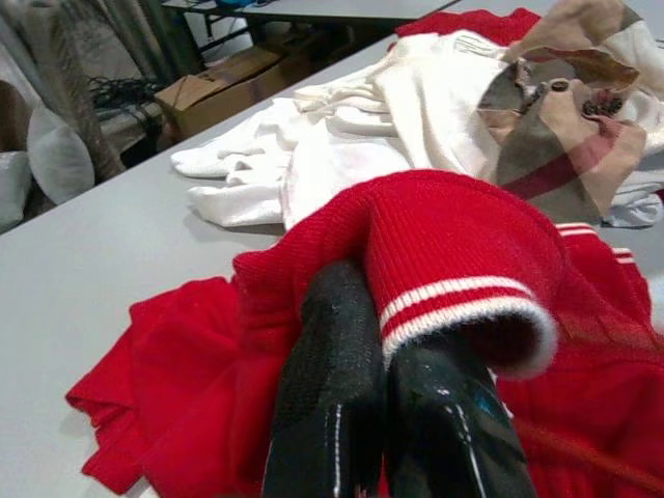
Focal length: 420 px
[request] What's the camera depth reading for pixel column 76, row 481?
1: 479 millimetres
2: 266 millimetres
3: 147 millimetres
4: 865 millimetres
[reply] 2
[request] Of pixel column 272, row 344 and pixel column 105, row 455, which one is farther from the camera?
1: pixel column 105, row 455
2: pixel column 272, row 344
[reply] 1
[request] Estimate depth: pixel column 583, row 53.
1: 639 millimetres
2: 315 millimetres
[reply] 2
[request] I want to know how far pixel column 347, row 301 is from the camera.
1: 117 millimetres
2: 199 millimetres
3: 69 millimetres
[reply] 3
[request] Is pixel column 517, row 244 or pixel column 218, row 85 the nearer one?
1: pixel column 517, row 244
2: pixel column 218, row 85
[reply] 1
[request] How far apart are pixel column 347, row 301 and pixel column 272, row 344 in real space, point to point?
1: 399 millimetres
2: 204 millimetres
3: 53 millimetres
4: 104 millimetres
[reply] 3
